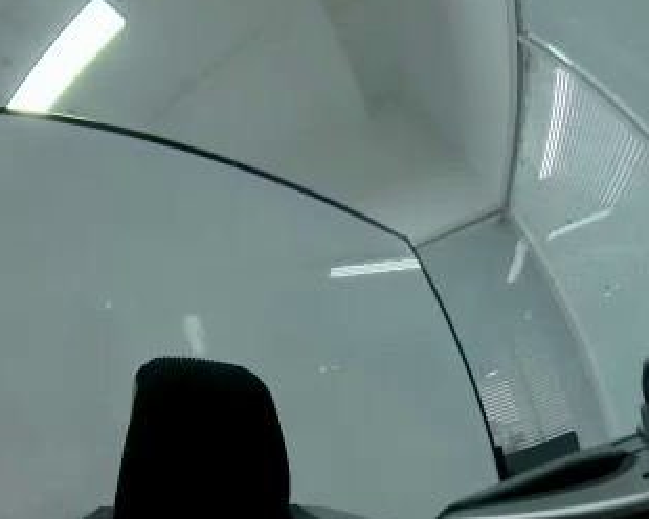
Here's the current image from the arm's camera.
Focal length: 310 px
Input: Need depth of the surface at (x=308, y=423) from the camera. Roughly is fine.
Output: 31 centimetres
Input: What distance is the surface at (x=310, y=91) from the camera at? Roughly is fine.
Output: 249 centimetres
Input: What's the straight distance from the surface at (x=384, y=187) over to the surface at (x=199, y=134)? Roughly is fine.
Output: 141 centimetres
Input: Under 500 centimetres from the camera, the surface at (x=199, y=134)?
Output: yes
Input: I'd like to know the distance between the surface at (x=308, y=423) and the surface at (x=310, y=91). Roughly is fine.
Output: 262 centimetres
